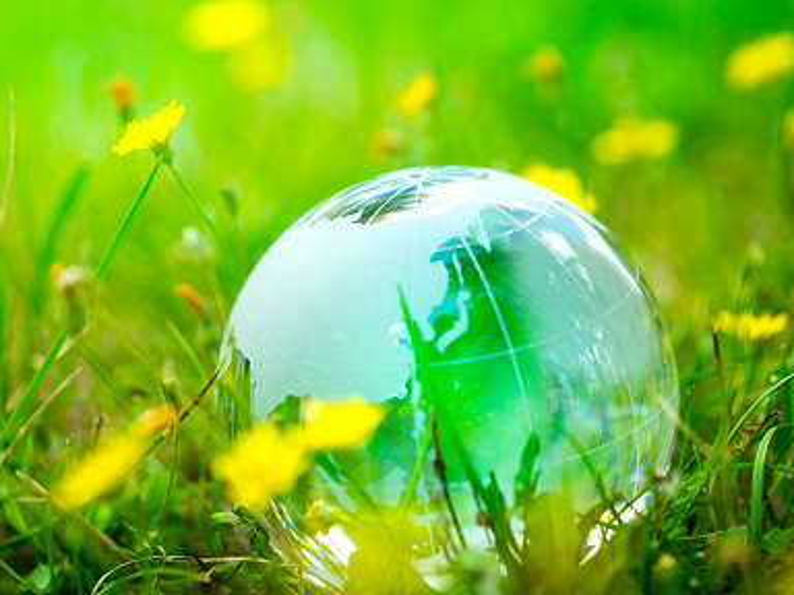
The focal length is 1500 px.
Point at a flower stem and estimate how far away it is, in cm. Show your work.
Position in the image: (125, 226)
Edge pixels: (96, 282), (160, 160)
Apparent size = √((160 − 96)² + (282 − 160)²) = 138 px
Physical size ≈ 2.6 cm
Depth = focal length × physical size / apparent size = 1500 × 2.6 / 138 = 28.3 cm
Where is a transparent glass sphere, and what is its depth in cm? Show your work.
Position in the image: (486, 354)
Edge pixels: (234, 370), (668, 341)
Apparent size = √((668 − 234)² + (370 − 341)²) = 435 px
Physical size ≈ 7.3 cm
Depth = focal length × physical size / apparent size = 1500 × 7.3 / 435 = 25.2 cm
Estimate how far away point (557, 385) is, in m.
0.25
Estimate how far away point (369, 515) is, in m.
0.25
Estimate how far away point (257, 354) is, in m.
0.26
